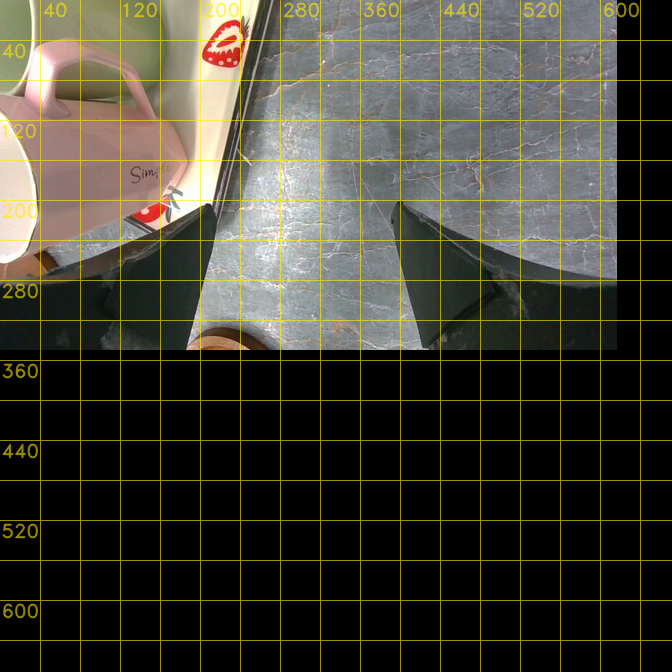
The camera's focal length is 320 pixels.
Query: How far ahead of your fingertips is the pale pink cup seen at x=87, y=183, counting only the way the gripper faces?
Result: About 0.6 in
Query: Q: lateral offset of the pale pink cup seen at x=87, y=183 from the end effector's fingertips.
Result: Left: 4.3 in
